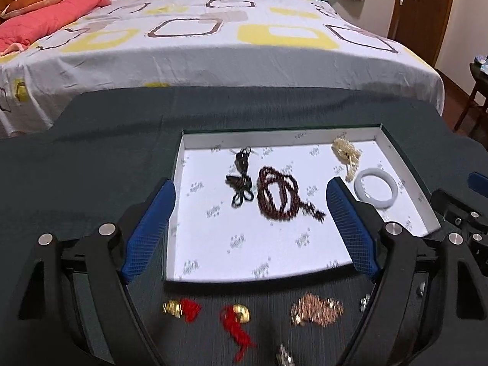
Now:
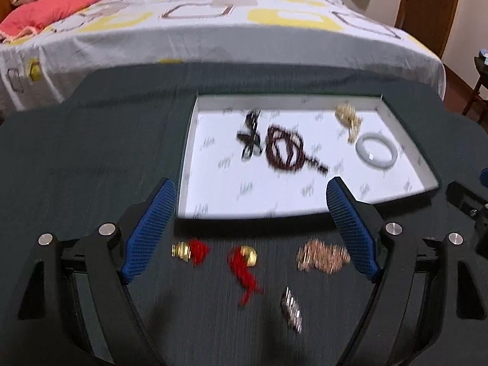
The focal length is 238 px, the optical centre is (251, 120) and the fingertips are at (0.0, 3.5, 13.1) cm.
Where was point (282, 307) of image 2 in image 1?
[277, 361]
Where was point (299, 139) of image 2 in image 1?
[293, 182]
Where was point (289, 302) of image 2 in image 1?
[284, 356]
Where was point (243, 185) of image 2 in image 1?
[234, 236]
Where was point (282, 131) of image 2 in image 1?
[275, 173]
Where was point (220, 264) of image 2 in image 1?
[213, 322]
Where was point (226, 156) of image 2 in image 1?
[215, 203]
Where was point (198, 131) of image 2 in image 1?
[185, 173]
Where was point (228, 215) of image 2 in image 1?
[219, 271]
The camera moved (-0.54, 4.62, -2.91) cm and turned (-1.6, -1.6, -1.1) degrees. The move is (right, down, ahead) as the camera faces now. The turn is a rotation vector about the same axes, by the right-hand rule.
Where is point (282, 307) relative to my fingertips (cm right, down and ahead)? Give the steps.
In image 1: (277, 361)
Lens distortion: too large to triangulate
Estimated depth ≈ 16.4 cm
Right of the camera ≈ 2.8 cm
Down from the camera ≈ 16.9 cm
From the fingertips = (right, down, depth) − fingertips = (2.8, 16.9, 16.4) − (0.0, 3.5, 13.1) = (2.8, 13.4, 3.3) cm
Between the fingers? no
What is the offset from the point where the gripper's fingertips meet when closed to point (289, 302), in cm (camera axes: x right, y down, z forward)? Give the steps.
In image 1: (284, 356)
Lens distortion: too large to triangulate
Estimated depth ≈ 16.3 cm
Right of the camera ≈ 3.4 cm
Down from the camera ≈ 16.2 cm
From the fingertips = (right, down, depth) − fingertips = (3.4, 16.2, 16.3) − (0.0, 3.5, 13.1) = (3.4, 12.7, 3.2) cm
Between the fingers? no
